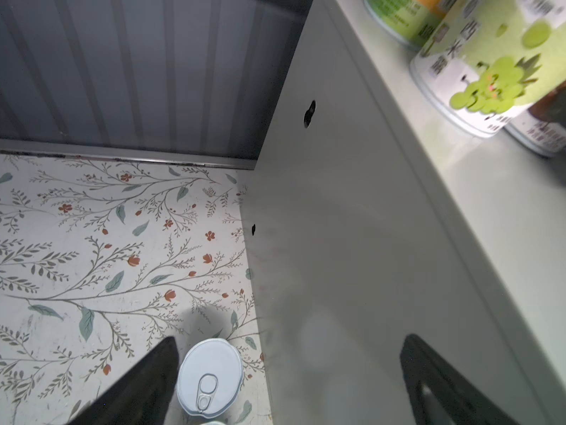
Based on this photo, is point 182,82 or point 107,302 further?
point 182,82

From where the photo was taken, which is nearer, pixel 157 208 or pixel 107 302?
pixel 107 302

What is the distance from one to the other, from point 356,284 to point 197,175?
1.316 ft

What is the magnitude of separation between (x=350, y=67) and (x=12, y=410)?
0.454 metres

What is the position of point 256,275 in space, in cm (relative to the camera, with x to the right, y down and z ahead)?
(-4.1, 9.3, 37.9)

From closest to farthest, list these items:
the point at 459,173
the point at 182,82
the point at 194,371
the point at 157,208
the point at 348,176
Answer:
the point at 459,173 → the point at 348,176 → the point at 194,371 → the point at 182,82 → the point at 157,208

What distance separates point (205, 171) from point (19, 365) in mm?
349

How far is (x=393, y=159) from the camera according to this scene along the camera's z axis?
0.426ft

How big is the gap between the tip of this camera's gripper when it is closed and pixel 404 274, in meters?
0.073

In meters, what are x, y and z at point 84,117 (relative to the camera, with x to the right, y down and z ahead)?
(-0.332, -0.149, 0.409)

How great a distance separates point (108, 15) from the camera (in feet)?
1.000

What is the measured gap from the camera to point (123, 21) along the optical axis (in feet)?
1.026

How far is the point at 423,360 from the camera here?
78 mm

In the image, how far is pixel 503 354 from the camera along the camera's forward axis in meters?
0.086

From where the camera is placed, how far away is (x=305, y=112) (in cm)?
21.9

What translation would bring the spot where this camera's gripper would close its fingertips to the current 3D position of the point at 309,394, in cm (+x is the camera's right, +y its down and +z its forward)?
(2.4, 11.4, 13.5)

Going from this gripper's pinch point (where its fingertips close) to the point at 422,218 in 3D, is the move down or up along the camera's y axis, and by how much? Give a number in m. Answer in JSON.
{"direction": "up", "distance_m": 0.048}

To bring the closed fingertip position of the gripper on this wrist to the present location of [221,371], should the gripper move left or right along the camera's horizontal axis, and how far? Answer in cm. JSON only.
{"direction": "left", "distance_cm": 7.6}

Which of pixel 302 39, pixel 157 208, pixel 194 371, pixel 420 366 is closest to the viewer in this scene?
pixel 420 366

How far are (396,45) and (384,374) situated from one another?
211 mm

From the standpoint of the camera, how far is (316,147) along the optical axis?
203 mm

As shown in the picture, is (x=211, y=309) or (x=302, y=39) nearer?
(x=302, y=39)

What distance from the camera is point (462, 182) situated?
112 mm

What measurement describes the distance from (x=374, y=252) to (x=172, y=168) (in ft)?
1.411

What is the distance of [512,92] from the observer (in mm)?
125

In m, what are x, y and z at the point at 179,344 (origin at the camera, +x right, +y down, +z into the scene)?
(-0.144, 0.173, 0.338)

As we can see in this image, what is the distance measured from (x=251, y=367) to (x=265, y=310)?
0.275 ft
